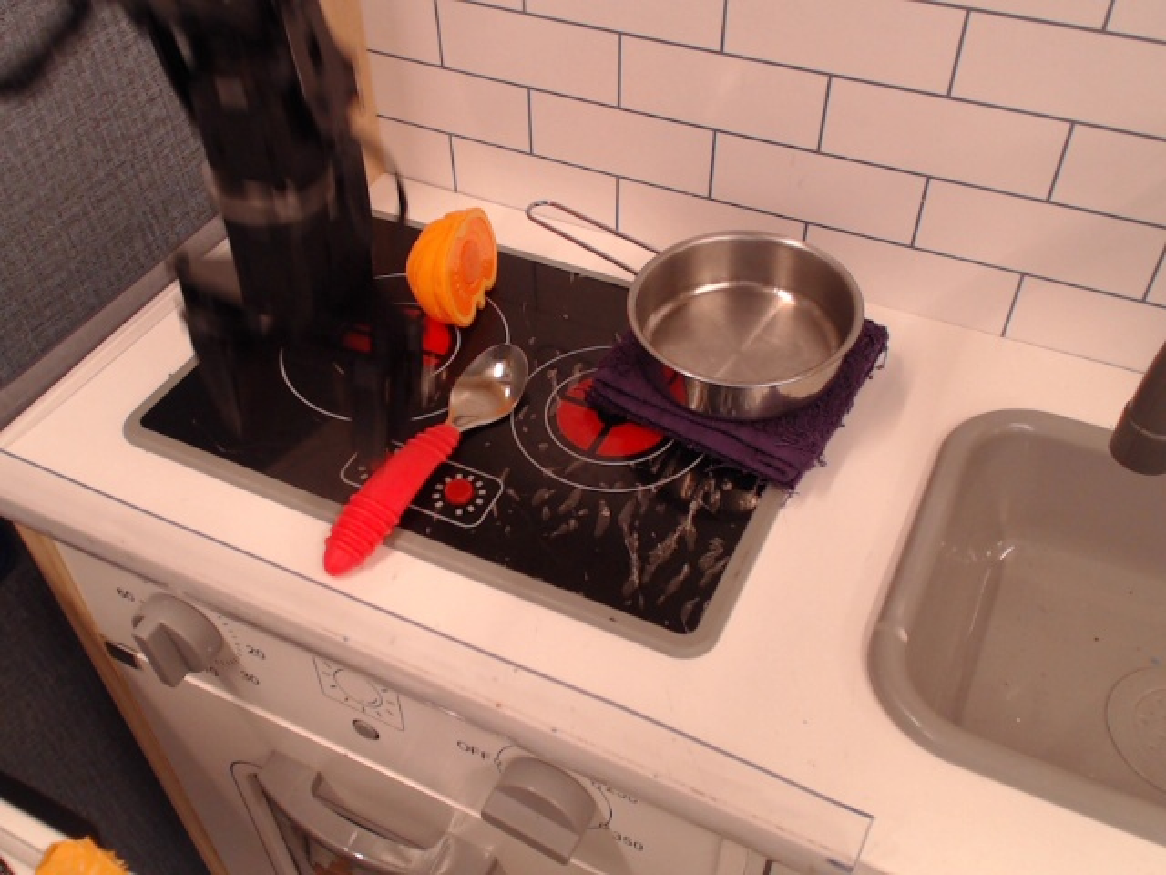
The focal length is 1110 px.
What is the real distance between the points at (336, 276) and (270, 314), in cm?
2.6
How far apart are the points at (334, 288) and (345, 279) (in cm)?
0.7
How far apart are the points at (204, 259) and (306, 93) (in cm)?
9.9
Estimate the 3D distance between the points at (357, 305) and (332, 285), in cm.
1.2
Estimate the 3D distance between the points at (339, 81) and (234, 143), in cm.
3.8
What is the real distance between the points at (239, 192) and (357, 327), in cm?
5.7
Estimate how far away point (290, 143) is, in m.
0.332
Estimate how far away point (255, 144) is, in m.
0.332
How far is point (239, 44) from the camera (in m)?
0.342
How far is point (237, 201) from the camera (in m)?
0.341
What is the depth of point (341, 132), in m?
0.350
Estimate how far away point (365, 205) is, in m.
0.387
